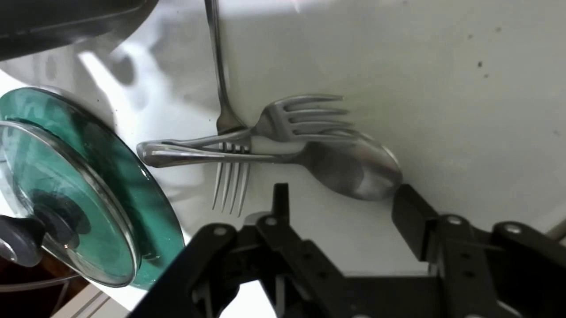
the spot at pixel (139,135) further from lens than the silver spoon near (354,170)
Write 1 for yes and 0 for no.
1

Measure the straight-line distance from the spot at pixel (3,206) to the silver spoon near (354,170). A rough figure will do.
Approx. 19 inches

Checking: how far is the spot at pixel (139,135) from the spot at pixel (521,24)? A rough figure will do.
Approx. 9 inches

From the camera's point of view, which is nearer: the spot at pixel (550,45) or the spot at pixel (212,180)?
The spot at pixel (550,45)

